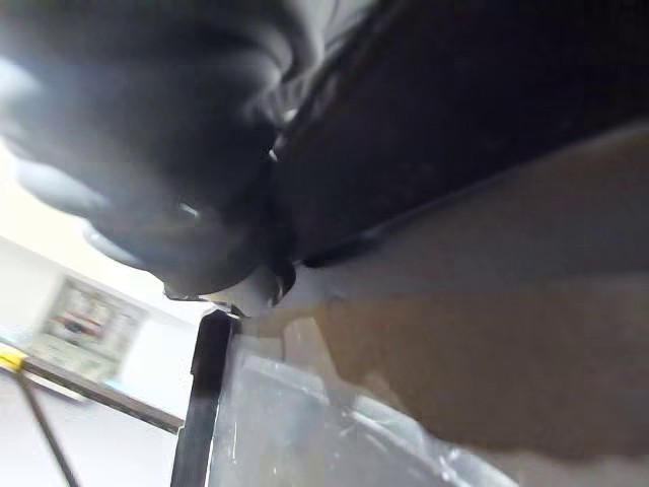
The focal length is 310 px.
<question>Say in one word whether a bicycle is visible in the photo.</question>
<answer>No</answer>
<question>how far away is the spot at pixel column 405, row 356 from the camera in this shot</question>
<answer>Around 8.8 cm.</answer>
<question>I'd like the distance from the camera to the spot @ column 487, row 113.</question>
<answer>Close to 6.1 cm.</answer>
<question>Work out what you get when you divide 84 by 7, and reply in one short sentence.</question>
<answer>Dividing 84 by 7 gives 12.</answer>
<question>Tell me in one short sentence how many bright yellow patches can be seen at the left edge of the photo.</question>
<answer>There is one bright yellow patch at the left edge.</answer>
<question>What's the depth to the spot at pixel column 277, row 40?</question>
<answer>It's about 5.5 cm away.</answer>
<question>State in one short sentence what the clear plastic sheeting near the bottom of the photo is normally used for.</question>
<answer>Clear plastic sheeting is normally used to wrap or protect things.</answer>
